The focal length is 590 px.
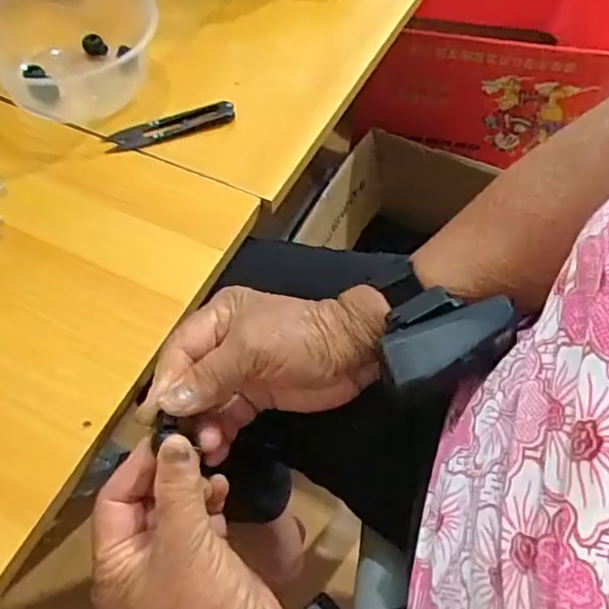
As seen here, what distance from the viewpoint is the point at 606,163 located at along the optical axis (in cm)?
29.0

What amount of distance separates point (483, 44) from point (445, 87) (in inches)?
3.10

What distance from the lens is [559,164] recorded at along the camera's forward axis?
0.980 feet

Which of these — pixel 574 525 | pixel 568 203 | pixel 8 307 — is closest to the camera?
pixel 574 525

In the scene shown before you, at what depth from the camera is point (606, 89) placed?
2.662ft

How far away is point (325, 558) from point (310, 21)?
2.127 feet

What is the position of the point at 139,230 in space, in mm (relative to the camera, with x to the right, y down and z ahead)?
(-115, -52, 414)

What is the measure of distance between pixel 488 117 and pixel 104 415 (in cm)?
74.0

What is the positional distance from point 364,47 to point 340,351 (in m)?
0.395

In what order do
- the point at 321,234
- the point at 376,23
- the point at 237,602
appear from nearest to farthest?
the point at 237,602
the point at 376,23
the point at 321,234

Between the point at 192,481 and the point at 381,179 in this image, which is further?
the point at 381,179

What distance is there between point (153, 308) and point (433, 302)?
180 millimetres

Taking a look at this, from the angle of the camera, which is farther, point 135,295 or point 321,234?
point 321,234

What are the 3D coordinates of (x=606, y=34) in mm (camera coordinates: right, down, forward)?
(563, -504, 1106)

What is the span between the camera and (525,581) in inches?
8.36

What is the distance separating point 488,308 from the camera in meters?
0.288

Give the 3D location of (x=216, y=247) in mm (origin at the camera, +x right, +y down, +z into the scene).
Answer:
(-60, -39, 406)

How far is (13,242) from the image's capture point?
0.405m

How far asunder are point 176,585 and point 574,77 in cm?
80.1

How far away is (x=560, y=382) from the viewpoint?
21.0cm

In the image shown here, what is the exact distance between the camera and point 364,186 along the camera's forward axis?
0.931 meters

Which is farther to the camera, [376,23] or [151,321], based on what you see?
[376,23]

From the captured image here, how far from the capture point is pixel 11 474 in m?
0.325
